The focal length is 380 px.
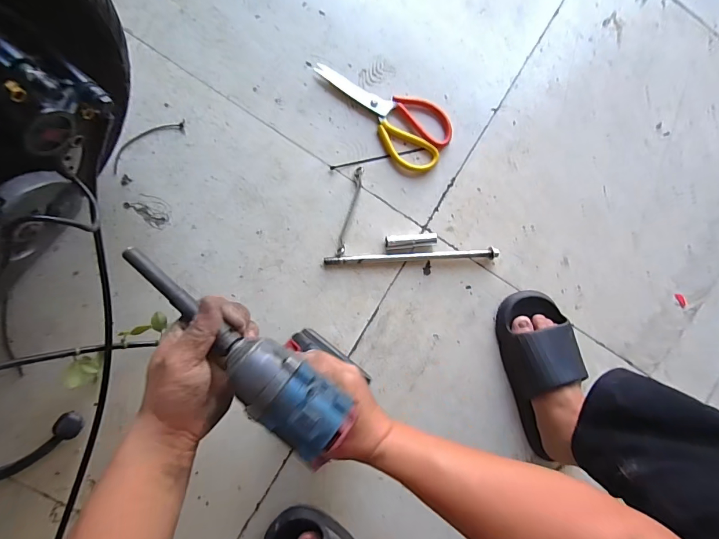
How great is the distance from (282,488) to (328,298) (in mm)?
290

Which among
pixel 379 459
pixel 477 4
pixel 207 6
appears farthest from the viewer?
pixel 477 4

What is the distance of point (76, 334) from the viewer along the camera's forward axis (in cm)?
51.3

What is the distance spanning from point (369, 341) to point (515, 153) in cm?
38.6

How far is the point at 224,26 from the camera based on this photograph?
553 mm

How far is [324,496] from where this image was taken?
0.566 m

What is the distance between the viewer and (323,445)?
29.6 centimetres

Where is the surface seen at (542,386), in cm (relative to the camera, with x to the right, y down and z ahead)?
(27.5, 17.6, 56.6)

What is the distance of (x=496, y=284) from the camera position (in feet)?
1.997

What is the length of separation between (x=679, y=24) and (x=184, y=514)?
112.7 centimetres

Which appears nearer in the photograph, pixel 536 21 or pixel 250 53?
pixel 250 53

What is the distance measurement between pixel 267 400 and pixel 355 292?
29.6 cm

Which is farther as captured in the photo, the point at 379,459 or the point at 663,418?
the point at 663,418

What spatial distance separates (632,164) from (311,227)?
1.833 ft

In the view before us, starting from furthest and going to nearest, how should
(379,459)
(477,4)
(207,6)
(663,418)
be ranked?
1. (477,4)
2. (207,6)
3. (663,418)
4. (379,459)

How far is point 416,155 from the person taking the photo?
1.944 feet

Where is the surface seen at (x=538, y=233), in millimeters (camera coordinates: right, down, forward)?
(294, -59, 621)

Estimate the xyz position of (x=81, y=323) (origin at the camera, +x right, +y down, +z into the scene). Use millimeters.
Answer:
(-379, 74, 514)

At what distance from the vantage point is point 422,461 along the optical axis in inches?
13.92

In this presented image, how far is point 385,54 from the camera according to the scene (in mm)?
587

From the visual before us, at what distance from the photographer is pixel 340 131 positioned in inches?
22.60

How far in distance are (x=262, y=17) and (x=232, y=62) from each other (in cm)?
8.3
